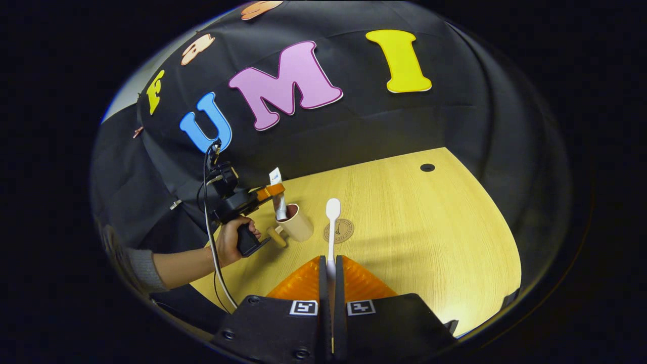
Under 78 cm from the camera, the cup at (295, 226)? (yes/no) yes
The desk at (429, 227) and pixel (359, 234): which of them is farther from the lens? pixel (359, 234)
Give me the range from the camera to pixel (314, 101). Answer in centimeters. 48.7 cm
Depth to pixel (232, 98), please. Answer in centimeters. 46.5 cm
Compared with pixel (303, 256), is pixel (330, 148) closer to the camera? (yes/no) no
